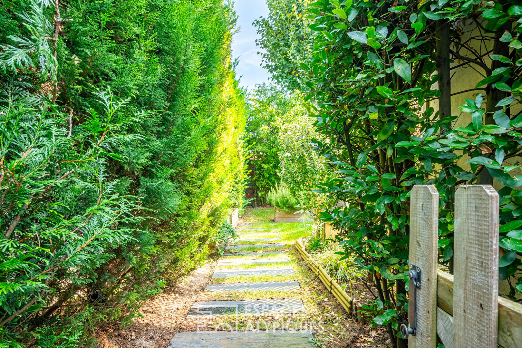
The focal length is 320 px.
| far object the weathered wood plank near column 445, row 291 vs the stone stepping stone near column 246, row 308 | The stone stepping stone. |
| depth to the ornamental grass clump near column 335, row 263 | 2.26 m. |
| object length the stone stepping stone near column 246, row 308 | 0.69 m. |
